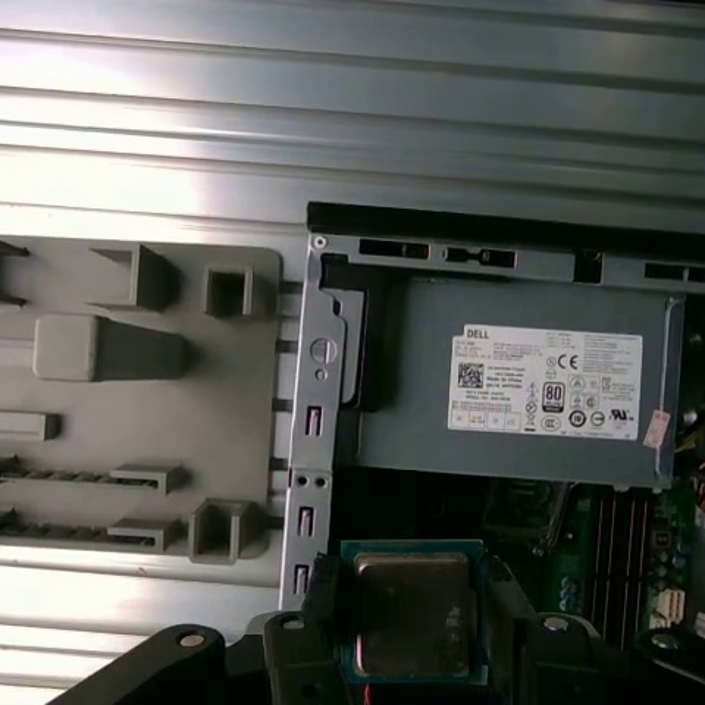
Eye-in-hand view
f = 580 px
the power supply grip opening: 79 mm
which nearer the power supply vs the cpu: The cpu
the power supply maximum length: 116 mm
the power supply at pixel [532, 388] → the cpu at pixel [413, 614] length: 116 mm
